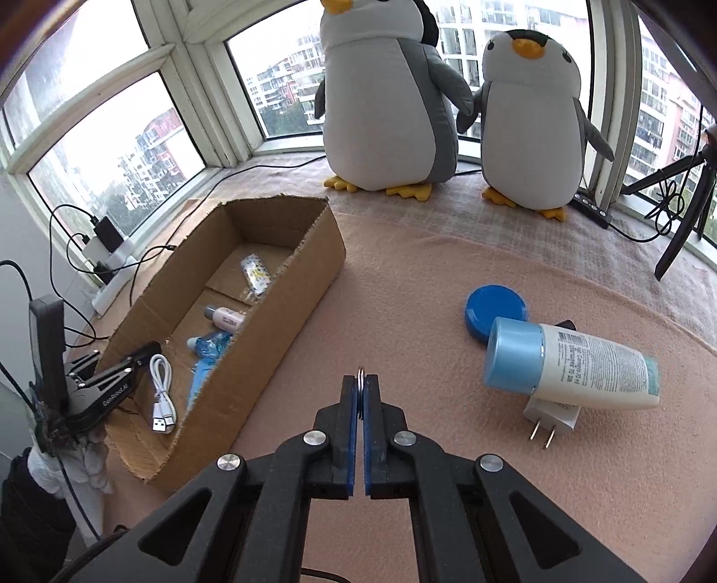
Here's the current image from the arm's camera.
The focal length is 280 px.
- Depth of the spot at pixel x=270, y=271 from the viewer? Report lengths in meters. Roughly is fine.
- about 0.28 meters
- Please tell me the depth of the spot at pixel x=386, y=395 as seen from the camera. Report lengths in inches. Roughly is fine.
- about 7 inches
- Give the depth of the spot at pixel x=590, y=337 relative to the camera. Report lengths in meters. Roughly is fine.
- about 0.13 meters
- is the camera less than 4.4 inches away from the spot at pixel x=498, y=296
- no
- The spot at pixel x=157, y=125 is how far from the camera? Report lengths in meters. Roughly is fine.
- about 0.38 meters
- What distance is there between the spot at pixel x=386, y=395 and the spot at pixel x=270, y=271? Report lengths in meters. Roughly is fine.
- about 0.18 meters
